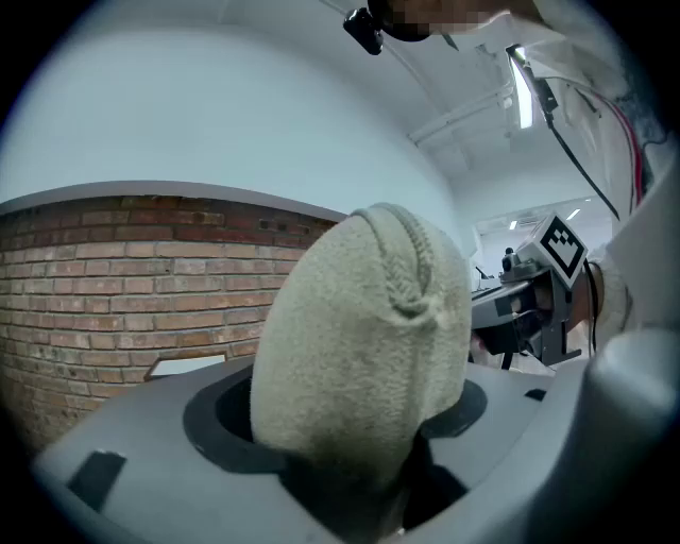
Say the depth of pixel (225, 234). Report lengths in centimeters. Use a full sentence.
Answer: The range from the camera to pixel (225, 234) is 50.2 centimeters.
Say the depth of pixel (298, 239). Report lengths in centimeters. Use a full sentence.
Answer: The range from the camera to pixel (298, 239) is 68.2 centimeters.
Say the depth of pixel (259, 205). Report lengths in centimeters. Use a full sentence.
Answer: The range from the camera to pixel (259, 205) is 58.5 centimeters.
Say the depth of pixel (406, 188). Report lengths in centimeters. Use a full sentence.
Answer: The range from the camera to pixel (406, 188) is 110.3 centimeters.
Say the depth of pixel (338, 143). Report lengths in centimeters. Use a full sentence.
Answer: The range from the camera to pixel (338, 143) is 70.1 centimeters.
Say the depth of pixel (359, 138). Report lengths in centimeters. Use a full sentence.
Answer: The range from the camera to pixel (359, 138) is 82.3 centimeters.
